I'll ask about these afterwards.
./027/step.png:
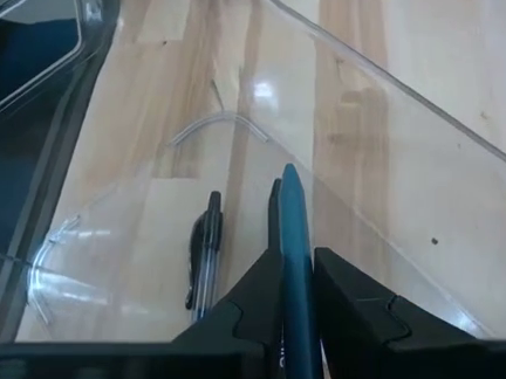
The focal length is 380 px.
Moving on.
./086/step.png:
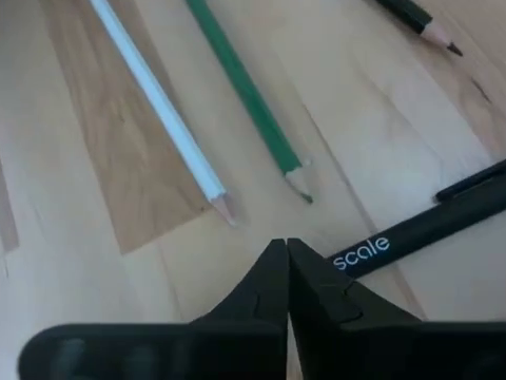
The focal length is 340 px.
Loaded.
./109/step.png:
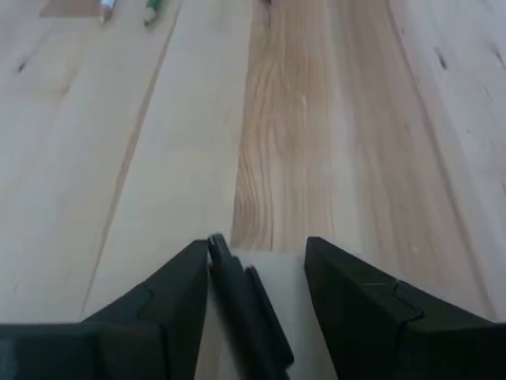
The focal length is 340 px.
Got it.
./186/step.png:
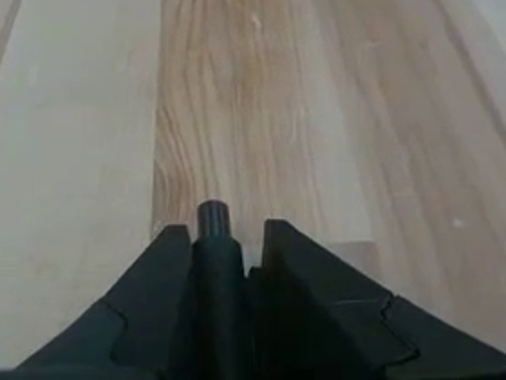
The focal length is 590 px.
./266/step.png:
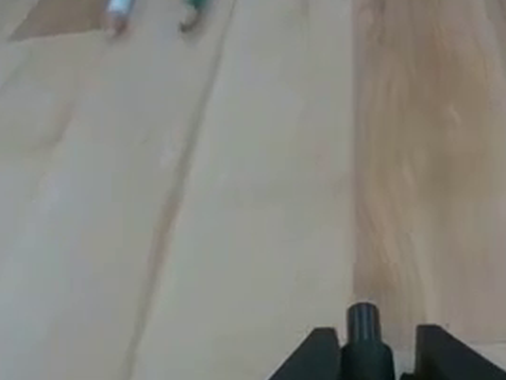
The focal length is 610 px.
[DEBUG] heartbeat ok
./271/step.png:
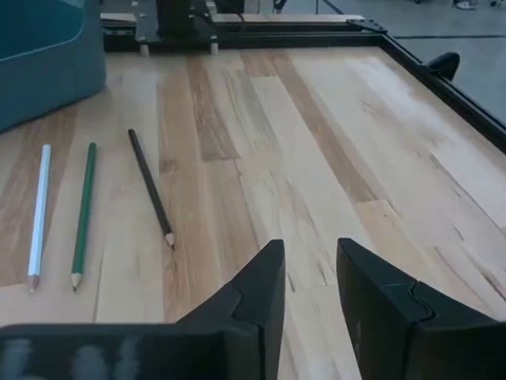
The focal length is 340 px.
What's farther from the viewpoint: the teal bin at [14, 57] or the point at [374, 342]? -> teal bin at [14, 57]
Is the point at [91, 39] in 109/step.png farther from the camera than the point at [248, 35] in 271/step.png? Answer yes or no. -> No.
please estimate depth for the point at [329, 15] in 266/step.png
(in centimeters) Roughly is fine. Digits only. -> 22
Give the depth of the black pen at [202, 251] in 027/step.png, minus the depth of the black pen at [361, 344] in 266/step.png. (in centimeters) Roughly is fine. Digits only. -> 8
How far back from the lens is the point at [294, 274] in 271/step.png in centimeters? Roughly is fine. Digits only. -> 27
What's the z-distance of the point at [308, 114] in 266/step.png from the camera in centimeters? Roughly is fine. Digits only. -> 18
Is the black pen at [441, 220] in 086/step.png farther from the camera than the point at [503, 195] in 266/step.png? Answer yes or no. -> No.
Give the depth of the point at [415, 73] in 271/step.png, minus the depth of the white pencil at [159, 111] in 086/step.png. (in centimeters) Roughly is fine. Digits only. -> 41
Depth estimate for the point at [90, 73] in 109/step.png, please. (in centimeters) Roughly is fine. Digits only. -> 16
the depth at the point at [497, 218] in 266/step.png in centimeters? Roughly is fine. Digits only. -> 13
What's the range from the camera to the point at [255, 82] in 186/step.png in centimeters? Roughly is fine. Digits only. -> 13
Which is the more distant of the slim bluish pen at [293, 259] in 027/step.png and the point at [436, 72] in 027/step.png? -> point at [436, 72] in 027/step.png
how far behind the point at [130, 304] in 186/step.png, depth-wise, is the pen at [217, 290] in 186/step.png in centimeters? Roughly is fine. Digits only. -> 2
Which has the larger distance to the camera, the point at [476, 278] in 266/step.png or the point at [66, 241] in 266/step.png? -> point at [66, 241] in 266/step.png
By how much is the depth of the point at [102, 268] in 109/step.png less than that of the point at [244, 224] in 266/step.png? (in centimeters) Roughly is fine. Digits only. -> 4
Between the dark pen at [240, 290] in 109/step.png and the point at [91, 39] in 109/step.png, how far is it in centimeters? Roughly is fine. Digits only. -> 16
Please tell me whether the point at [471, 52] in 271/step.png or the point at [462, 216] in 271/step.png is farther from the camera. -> point at [471, 52] in 271/step.png
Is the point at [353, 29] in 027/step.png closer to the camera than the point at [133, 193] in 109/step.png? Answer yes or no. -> No.
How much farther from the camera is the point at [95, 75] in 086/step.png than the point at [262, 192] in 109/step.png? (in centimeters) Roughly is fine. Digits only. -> 3
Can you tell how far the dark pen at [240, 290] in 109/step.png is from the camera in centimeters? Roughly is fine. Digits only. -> 10
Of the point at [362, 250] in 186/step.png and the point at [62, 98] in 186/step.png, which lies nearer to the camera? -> point at [362, 250] in 186/step.png
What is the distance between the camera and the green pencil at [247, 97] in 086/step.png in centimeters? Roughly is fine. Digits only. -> 13
